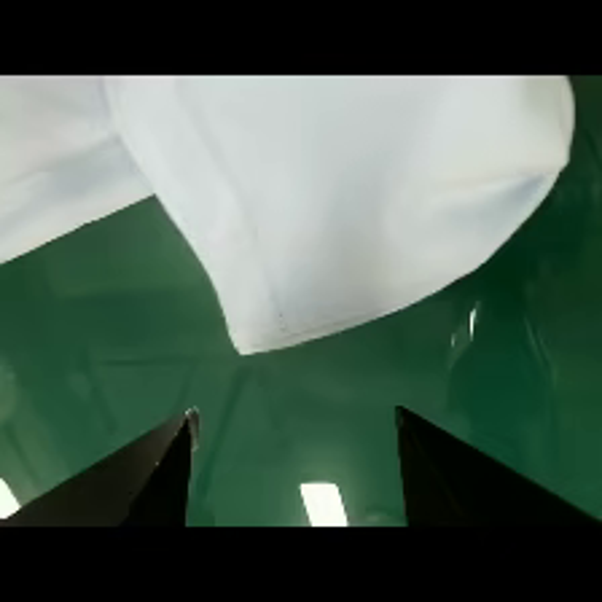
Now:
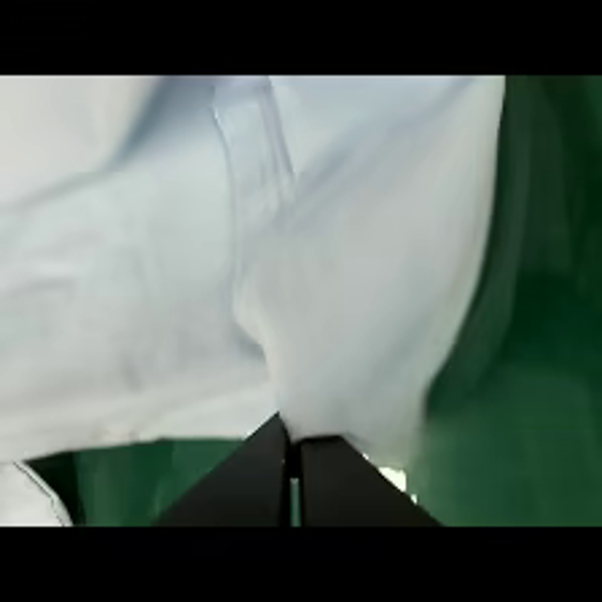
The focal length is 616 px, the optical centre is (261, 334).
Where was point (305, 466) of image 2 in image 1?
on the gripper
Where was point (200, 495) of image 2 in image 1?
on the gripper
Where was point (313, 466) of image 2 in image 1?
on the gripper
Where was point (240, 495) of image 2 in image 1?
on the gripper
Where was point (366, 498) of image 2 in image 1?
on the gripper
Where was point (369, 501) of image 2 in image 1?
on the gripper
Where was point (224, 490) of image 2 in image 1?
on the gripper
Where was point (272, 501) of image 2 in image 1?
on the gripper
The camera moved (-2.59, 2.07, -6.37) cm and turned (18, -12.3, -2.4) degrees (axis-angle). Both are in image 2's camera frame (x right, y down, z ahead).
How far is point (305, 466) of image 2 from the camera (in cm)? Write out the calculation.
Same point in image 1: it moves with the camera, so can't triangulate
Depth by eye ≈ 13.4 cm
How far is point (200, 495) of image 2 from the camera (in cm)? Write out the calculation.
Same point in image 1: it moves with the camera, so can't triangulate
Depth by eye ≈ 11.4 cm
